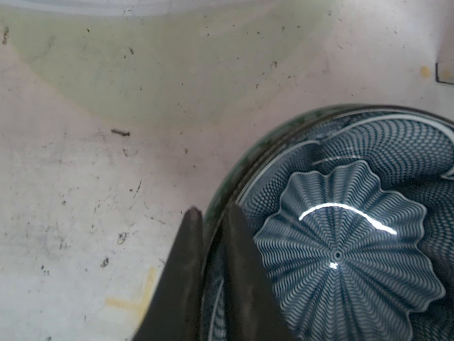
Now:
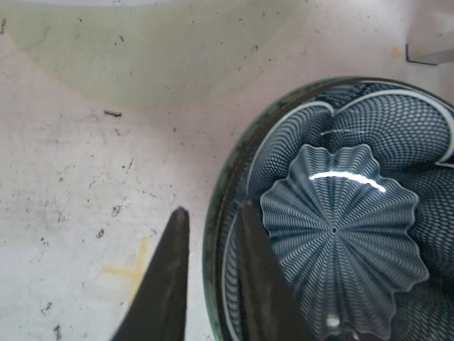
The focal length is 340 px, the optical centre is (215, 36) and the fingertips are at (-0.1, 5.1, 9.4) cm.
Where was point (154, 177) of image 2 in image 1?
[163, 202]
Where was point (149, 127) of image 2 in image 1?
[158, 148]
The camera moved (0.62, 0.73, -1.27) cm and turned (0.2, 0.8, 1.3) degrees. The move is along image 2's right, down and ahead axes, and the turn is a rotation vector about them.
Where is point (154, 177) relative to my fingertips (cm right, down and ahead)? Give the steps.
Same point in image 1: (163, 202)
Lens distortion: small
Corrected for the turn = (163, 202) rotated by (-0.2, -0.8, -1.3) degrees = (162, 205)
Parallax in y = 205 - 177 = 28 px
Pixels from centre = 205 - 36 = 169 px
Depth = (focal length * move down - pixels from centre * move ahead) / parallax = (340 * 0.73 - 169 * (-1.27)) / 28 = (248.2 - (-214.63)) / 28 = 462.83 / 28 = 16.5 cm
Right of the camera ≈ -3.0 cm
Down from the camera ≈ 6.4 cm
From the fingertips = (right, down, depth) - fingertips = (-3.0, 6.4, 16.5) - (-0.1, 5.1, 9.4) = (-2.9, 1.3, 7.1) cm
Between the fingers? no
